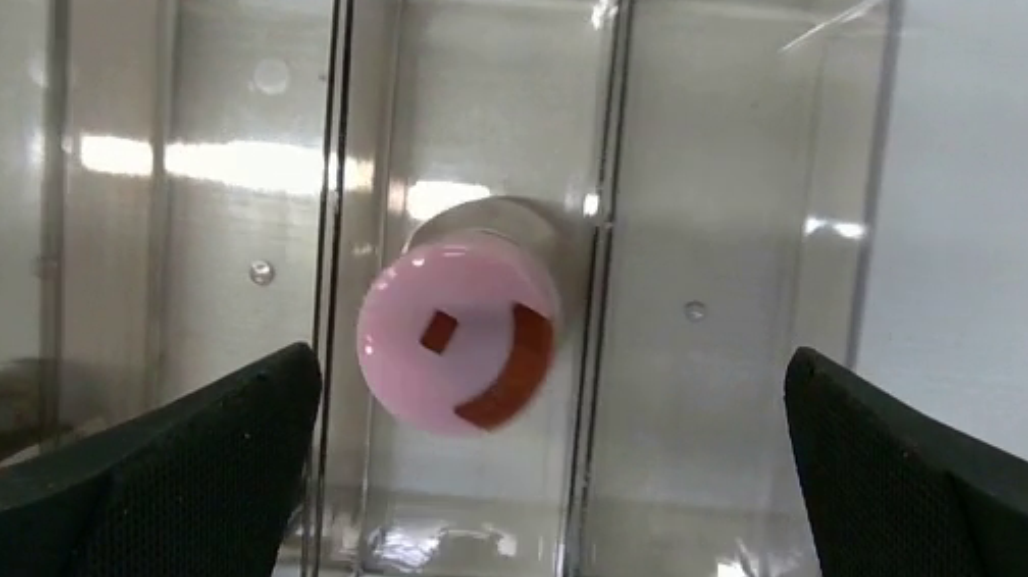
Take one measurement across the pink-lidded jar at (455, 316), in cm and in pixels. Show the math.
True size: about 4.8 cm
Opposite edges: (357, 316), (561, 316)
Size in the image = 561 - 357 = 204 px
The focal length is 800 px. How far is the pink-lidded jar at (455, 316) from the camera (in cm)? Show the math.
Distance from the camera = focal length * true size / size in the image = 800 * 4.8 / 204 = 18.8 cm
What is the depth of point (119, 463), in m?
0.09
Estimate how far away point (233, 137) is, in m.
0.29
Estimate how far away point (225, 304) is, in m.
0.29
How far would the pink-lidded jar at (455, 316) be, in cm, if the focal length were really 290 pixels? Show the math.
Distance from the camera = focal length * true size / size in the image = 290 * 4.8 / 204 = 6.8 cm
